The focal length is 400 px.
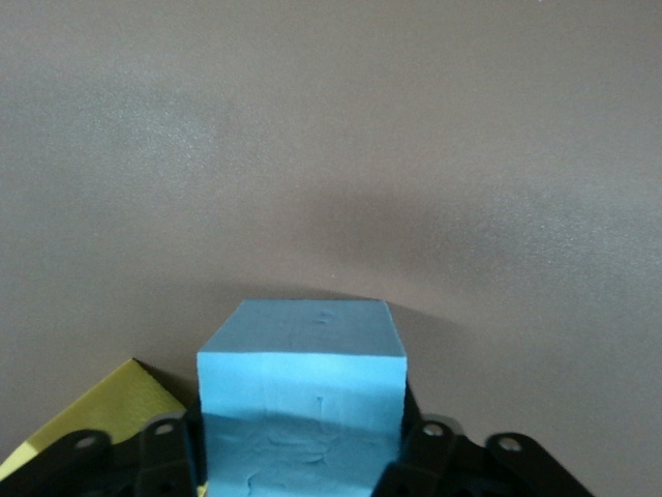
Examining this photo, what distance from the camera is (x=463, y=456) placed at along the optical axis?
4.26 inches

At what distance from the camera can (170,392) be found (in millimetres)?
183

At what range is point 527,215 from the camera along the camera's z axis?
16.5 cm

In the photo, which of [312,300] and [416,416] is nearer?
[416,416]

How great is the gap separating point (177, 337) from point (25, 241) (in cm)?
7.8

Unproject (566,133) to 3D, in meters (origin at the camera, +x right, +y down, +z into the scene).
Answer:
(0.093, -0.048, 0.159)

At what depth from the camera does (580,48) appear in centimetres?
15.4

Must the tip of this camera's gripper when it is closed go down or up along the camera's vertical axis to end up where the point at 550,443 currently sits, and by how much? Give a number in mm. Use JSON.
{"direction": "down", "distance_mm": 24}

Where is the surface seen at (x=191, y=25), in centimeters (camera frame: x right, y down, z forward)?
(-5.6, -9.0, 15.7)

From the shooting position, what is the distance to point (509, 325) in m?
0.172

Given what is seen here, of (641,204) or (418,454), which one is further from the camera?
(641,204)

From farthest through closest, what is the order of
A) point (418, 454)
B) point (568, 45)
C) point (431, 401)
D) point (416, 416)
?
point (431, 401), point (568, 45), point (416, 416), point (418, 454)

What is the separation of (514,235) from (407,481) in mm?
115

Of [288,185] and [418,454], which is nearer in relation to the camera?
[418,454]

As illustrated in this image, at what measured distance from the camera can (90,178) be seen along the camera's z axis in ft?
0.551

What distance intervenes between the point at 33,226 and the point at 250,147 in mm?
101

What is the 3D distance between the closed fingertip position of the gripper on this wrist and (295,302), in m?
0.042

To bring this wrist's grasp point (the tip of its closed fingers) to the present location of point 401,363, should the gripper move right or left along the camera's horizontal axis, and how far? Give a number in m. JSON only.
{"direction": "right", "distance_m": 0.030}

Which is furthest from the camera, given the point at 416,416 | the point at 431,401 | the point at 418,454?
the point at 431,401

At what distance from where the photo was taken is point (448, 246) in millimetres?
168

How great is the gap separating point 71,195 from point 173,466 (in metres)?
0.131

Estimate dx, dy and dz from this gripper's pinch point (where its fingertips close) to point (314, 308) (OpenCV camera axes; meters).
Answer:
(0.003, -0.040, -0.003)

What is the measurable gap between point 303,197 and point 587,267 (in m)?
0.122

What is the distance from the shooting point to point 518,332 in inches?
6.79

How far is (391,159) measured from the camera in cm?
16.3

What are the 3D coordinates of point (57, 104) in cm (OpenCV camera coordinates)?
(-11.4, -6.1, 16.3)

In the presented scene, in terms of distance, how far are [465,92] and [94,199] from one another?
0.160 metres
